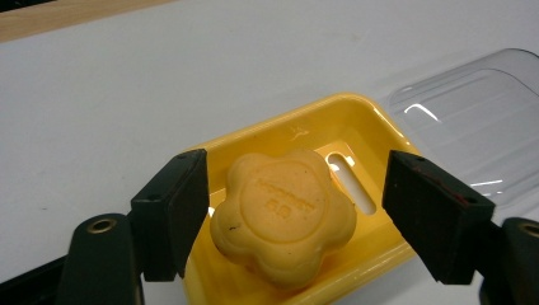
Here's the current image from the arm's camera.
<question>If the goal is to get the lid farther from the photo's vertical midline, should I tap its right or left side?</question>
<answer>Left</answer>
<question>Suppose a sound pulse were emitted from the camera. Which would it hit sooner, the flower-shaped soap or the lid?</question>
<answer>The flower-shaped soap</answer>
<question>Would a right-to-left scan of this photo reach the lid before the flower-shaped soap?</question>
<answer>Yes</answer>
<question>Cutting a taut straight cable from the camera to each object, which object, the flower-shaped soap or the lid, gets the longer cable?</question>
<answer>The lid</answer>
